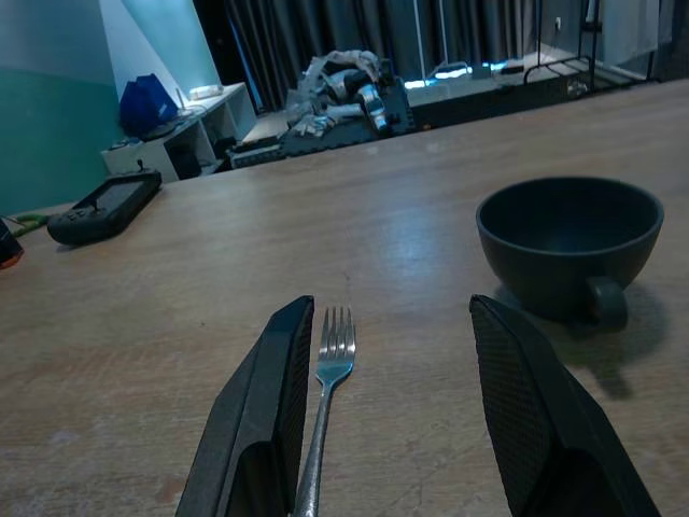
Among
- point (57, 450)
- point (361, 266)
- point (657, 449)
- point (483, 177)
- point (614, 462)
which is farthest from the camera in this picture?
point (483, 177)

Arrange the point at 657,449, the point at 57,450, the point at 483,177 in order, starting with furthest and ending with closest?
the point at 483,177
the point at 57,450
the point at 657,449

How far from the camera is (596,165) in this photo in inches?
18.44

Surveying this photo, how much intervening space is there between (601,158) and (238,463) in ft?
1.742

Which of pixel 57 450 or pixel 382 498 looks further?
pixel 57 450

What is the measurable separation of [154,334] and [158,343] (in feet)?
0.050

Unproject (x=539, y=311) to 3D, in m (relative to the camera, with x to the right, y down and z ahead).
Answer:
(0.120, 0.038, 0.269)

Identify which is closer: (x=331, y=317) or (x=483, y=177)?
(x=331, y=317)

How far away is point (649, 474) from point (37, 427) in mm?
366

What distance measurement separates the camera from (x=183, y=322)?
1.233 feet

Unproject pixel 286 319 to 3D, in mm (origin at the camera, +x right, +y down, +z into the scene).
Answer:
(-12, 15, 93)

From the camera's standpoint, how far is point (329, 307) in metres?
0.342

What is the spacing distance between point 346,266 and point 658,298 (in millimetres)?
231

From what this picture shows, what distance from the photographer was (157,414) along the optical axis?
0.291 meters

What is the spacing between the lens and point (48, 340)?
395 mm

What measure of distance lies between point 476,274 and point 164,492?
0.824 feet

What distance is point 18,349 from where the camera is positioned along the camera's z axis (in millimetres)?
392

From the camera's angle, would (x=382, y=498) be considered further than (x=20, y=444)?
No

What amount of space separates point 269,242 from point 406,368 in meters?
0.249

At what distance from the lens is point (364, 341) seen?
30.1 centimetres

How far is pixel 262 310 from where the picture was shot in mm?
364

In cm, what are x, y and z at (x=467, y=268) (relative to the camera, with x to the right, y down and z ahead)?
(9.8, 1.4, 34.7)

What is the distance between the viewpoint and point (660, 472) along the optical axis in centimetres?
19.0
